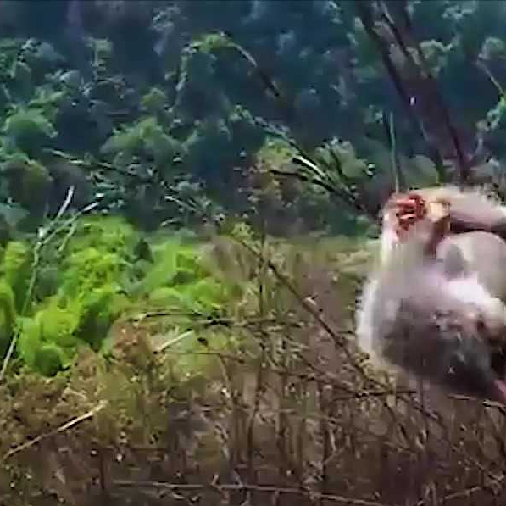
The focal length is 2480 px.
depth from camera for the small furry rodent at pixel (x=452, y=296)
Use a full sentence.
Seen from the camera, the small furry rodent at pixel (x=452, y=296) lies at a depth of 1.64 metres.
